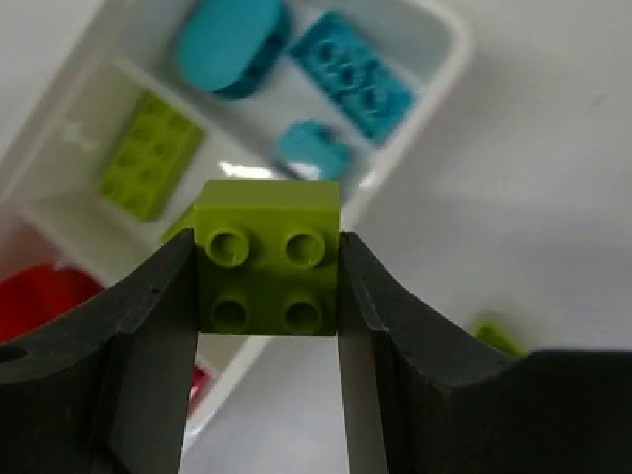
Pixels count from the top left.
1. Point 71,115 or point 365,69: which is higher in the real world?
Point 71,115
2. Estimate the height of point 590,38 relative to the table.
0.0 cm
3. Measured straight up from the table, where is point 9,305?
8.8 cm
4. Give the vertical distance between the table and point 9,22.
0.0 cm
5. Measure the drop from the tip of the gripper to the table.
17.3 cm
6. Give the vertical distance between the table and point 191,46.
3.7 cm
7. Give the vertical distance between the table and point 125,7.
7.7 cm
